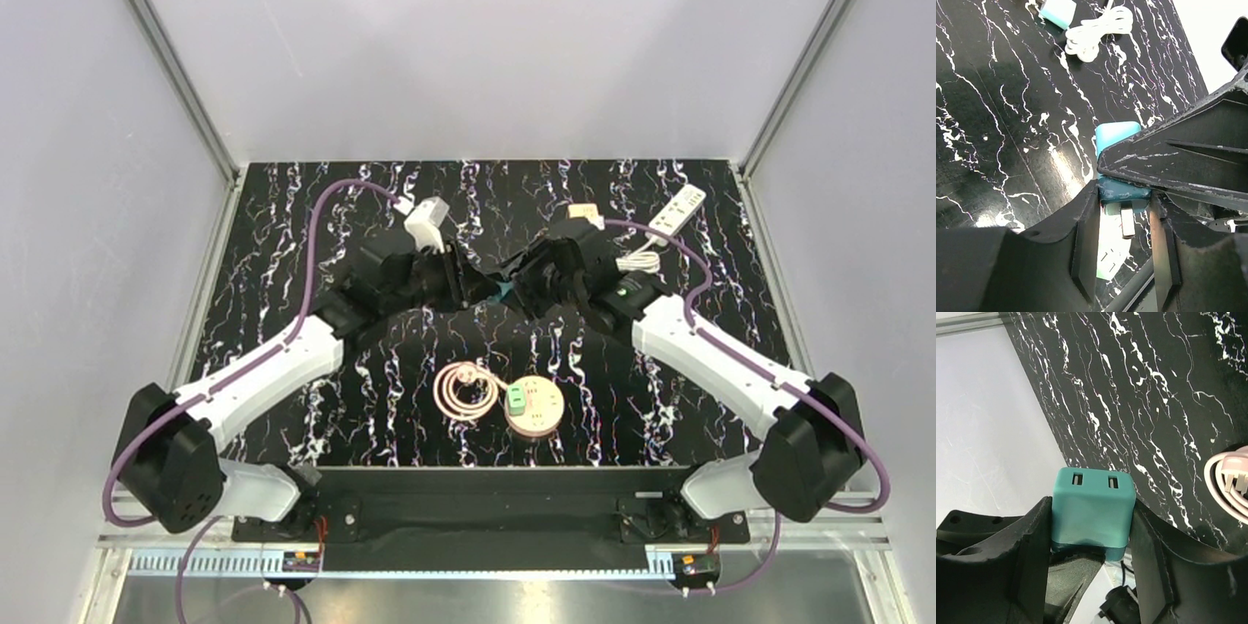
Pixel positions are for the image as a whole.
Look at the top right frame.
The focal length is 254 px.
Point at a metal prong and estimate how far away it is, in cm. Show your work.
Location: (1128, 220)
Edge pixels: (1126, 201), (1129, 238)
Size in pixels = sqrt((1129 - 1126)^2 + (238 - 201)^2) = 37 px
True size ≈ 1.8 cm
Distance from the camera = focal length * true size / size in pixels = 254 * 1.8 / 37 = 12.4 cm
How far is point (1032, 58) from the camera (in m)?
0.355
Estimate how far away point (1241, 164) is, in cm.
12.4
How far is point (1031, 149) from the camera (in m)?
0.334
